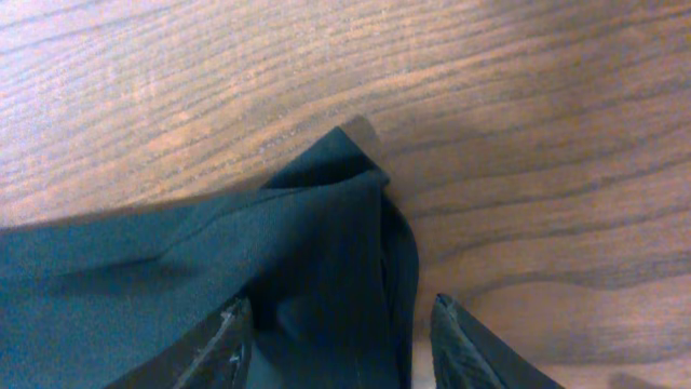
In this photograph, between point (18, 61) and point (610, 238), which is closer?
point (610, 238)

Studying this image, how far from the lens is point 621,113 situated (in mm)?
113

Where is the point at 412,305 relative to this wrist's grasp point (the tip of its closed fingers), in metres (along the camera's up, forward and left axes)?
(-0.003, 0.023, -0.024)

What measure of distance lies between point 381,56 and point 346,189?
5.5 centimetres

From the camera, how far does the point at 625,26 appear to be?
117 mm

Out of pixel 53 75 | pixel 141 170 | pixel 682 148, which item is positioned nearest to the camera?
pixel 682 148

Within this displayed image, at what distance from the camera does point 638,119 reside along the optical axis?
0.111 meters

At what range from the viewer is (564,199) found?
112 mm

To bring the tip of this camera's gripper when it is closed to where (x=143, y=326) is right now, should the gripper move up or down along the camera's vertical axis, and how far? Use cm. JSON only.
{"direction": "down", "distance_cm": 2.0}

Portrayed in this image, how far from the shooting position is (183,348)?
64 millimetres

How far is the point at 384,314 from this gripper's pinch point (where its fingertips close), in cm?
3.0

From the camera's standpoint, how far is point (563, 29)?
0.401 feet

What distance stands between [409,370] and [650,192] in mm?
93

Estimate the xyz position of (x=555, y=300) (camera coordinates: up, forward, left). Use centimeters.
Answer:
(-3.3, 10.8, -6.6)

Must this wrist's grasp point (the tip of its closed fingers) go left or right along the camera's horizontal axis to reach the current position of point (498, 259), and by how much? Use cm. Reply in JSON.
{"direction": "right", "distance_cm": 5.1}

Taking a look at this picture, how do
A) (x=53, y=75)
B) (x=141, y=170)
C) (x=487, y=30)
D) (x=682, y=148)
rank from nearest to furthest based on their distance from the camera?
(x=682, y=148) → (x=487, y=30) → (x=141, y=170) → (x=53, y=75)

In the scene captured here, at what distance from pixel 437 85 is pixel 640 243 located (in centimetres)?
8.2

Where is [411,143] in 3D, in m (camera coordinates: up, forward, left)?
(0.018, 0.128, -0.025)

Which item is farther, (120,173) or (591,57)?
(120,173)

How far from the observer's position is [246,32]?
156mm

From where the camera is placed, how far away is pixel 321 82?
14.2cm

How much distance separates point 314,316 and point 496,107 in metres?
0.099

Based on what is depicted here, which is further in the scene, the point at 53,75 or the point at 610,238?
the point at 53,75

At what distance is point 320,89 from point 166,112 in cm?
7.4

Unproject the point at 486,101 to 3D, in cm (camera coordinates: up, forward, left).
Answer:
(3.3, 12.4, -5.1)

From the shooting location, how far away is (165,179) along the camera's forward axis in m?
0.153

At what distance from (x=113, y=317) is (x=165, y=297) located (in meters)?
0.026
